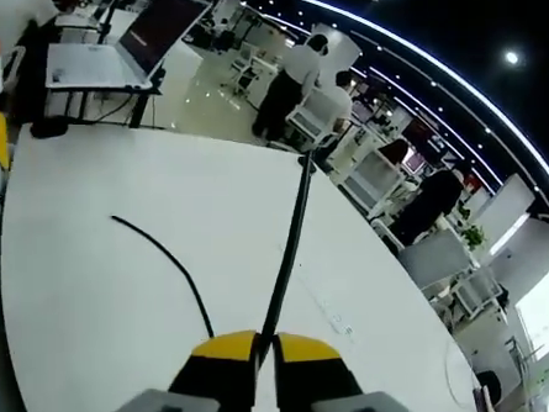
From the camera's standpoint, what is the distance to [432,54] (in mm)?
3177

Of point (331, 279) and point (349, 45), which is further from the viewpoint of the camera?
point (349, 45)

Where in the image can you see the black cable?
(290, 246)

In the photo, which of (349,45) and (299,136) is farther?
(349,45)

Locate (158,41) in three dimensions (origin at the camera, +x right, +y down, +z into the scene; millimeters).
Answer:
(-280, -408, 499)

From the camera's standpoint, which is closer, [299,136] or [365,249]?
[365,249]

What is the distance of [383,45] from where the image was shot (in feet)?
13.950

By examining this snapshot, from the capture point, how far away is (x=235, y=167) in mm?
784

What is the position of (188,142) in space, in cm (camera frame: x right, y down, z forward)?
(-25.7, -19.3, 73.5)

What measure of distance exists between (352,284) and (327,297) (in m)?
0.133

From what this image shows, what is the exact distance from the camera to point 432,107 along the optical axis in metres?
4.740

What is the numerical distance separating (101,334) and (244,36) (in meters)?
5.980

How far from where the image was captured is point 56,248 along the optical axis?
0.289 m

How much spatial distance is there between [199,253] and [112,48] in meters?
0.700

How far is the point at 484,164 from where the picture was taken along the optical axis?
4312 millimetres

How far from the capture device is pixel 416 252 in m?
1.383

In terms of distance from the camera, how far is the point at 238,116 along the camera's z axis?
376.8 centimetres

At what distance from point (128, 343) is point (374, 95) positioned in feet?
12.731
